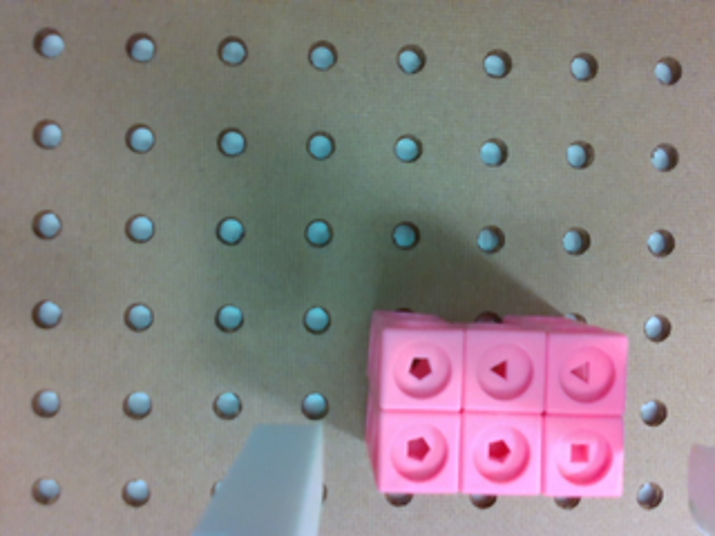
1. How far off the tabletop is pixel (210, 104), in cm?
0.0 centimeters
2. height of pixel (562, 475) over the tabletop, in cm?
3.9 centimeters
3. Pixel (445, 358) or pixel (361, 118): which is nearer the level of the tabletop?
pixel (361, 118)
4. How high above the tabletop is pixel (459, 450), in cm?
4.0 centimeters
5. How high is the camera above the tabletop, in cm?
20.0 centimeters
